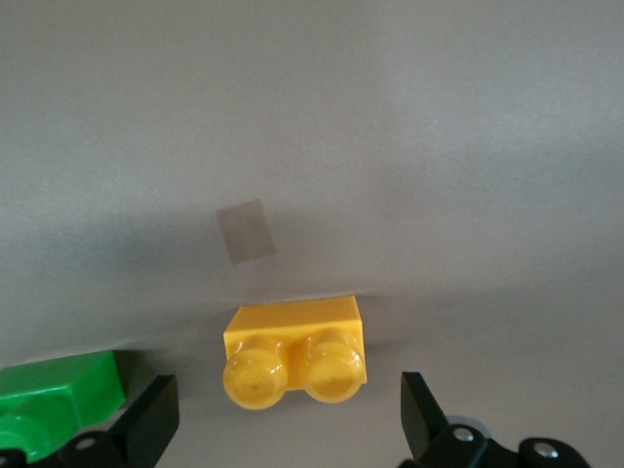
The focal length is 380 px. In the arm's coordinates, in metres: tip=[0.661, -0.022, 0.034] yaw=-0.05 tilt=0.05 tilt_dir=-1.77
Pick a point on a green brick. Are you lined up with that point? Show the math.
Green brick: pixel (57, 400)
Spot straight below the gripper: (291, 381)
Offset right in the picture ≈ -0.105 m
Offset up in the picture ≈ -0.007 m
Picture right, in the arm's axes = (cos(yaw), sin(yaw)) = (cos(-0.05), sin(-0.05)) = (0.999, -0.050)
Picture up, in the arm's axes = (-sin(yaw), cos(yaw)) = (0.050, 0.999)
Move = offset right × picture right + offset up × picture up = -0.105 × (0.999, -0.050) + (-0.007) × (0.050, 0.999) = (-0.105, -0.002) m
New position = tip + move = (0.661, -0.022) + (-0.105, -0.002) = (0.556, -0.024) m
Distance to move = √((-0.105)² + (-0.002)²) = 0.105 m
Lined up (within 0.02 m)? 0.105 ≥ 0.02, so no
